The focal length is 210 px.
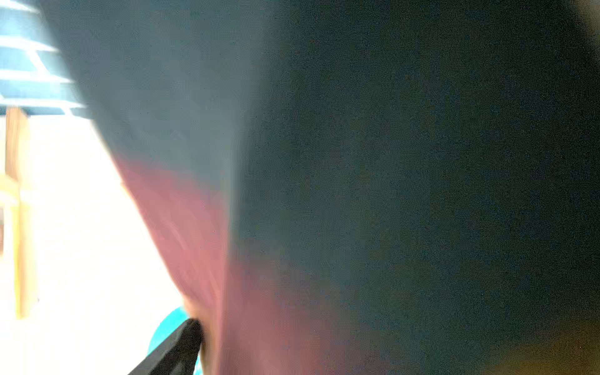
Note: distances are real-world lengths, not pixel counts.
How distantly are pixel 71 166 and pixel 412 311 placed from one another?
411 mm

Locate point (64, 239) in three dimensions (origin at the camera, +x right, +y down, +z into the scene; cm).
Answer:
(-26.7, 4.2, 24.4)

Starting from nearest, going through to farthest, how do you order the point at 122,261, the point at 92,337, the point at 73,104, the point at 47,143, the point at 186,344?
the point at 186,344 → the point at 92,337 → the point at 122,261 → the point at 47,143 → the point at 73,104

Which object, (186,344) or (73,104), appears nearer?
(186,344)

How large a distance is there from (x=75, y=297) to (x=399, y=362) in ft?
1.030

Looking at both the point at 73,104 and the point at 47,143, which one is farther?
the point at 73,104

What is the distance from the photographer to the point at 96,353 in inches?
8.28

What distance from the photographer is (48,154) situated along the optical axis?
0.282 m

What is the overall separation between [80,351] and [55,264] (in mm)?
94

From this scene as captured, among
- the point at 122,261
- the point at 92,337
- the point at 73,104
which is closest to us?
the point at 92,337

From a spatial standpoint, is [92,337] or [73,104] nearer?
[92,337]

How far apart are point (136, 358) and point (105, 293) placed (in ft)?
0.247

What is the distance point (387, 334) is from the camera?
0.070m

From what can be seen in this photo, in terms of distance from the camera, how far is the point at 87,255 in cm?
24.5

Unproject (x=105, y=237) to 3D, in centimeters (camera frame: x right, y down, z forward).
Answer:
(-23.2, 4.2, 25.9)

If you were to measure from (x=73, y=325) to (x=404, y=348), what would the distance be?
308 millimetres

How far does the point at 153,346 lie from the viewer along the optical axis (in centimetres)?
6.7

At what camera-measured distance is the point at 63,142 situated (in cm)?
29.7

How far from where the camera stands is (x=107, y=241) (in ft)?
0.845

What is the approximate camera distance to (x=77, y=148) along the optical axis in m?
0.300

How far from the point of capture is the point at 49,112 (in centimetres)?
30.8

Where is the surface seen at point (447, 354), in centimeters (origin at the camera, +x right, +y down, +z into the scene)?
(4.9, 4.5, 6.6)

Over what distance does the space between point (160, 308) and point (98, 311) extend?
0.193ft
